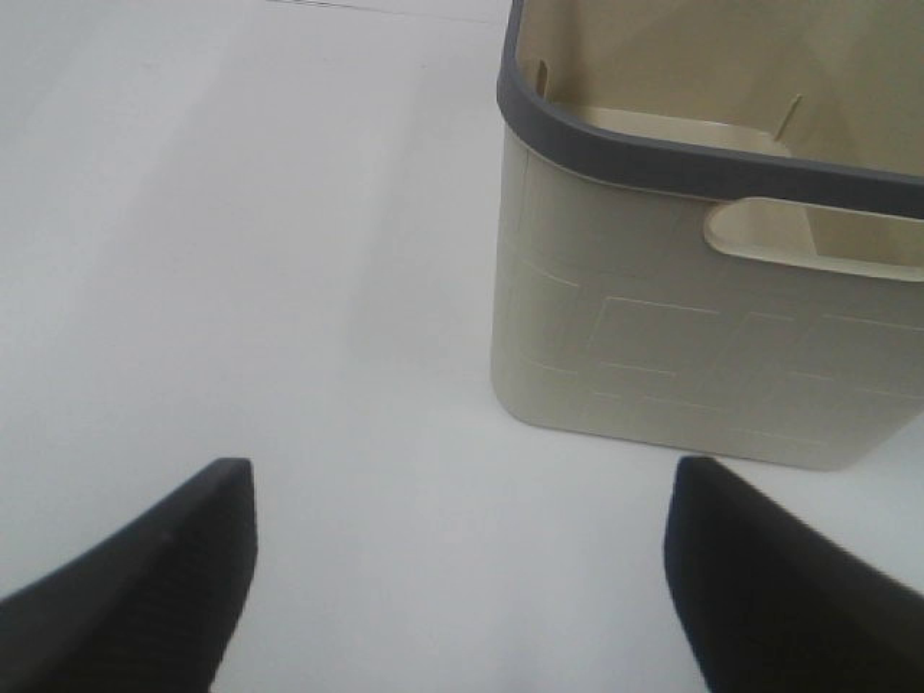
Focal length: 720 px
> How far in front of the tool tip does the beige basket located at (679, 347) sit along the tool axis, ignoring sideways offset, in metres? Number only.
0.195
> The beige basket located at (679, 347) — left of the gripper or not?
nope
